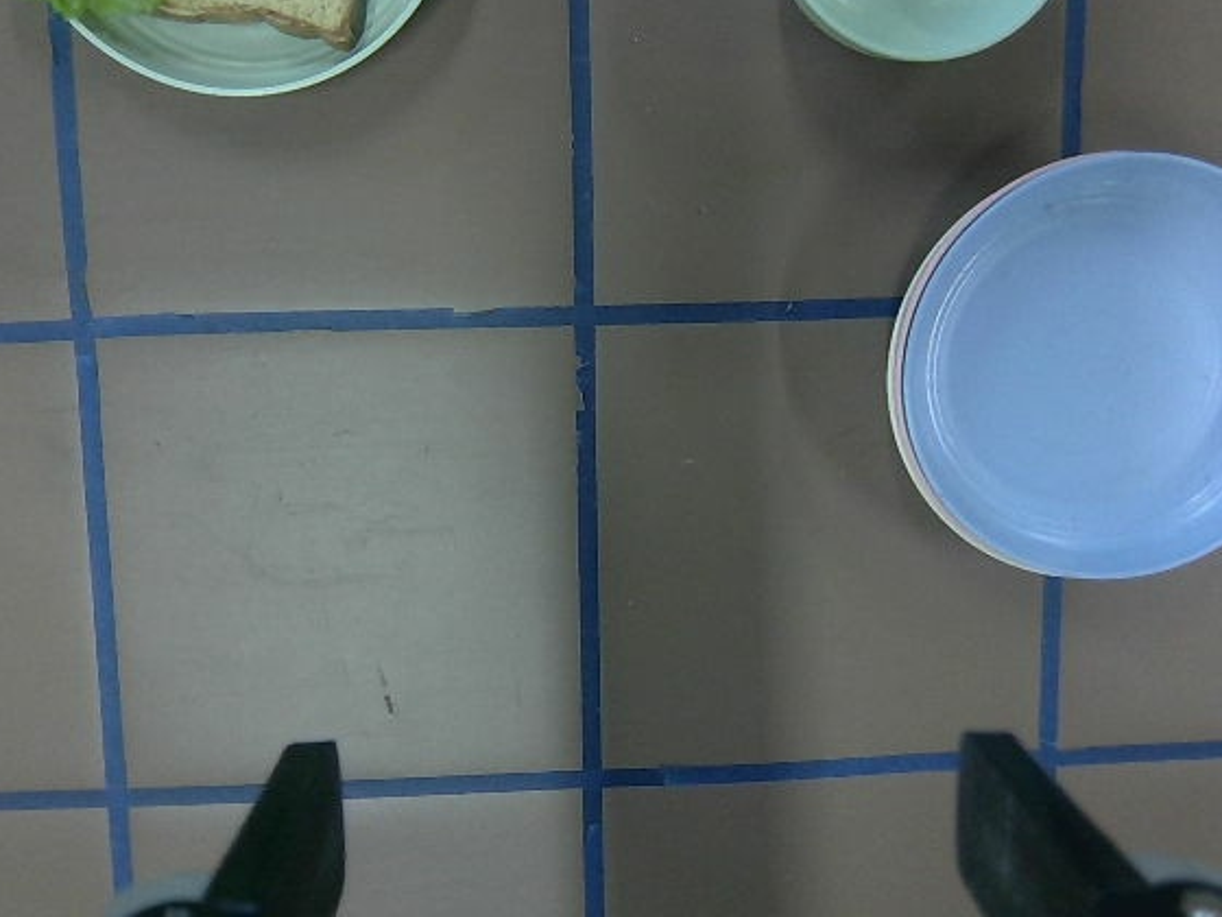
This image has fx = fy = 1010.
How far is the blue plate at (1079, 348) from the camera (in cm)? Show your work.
Real size ≈ 19.9 cm
Edge pixels: (1079, 160), (1079, 575)
Size in the image = 575 - 160 = 415 px
Distance from the camera = focal length · real size / size in the image = 1010 · 19.9 / 415 = 48.4 cm
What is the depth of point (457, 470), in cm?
50.3
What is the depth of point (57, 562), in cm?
50.0
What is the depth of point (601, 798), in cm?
52.7
